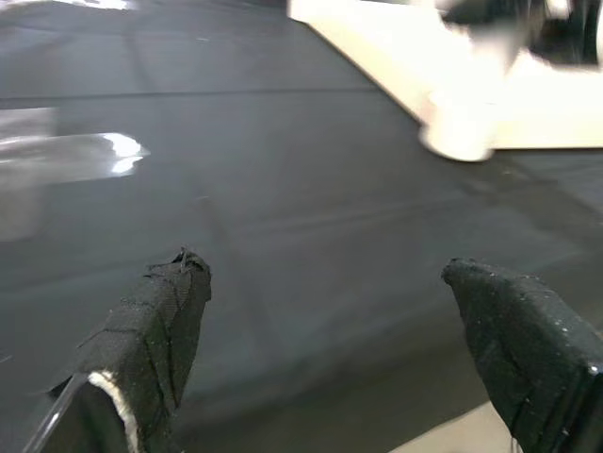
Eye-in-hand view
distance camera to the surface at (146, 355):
6.6 cm
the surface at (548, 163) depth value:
32.4 cm
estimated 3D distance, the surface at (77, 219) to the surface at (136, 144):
8.1 cm
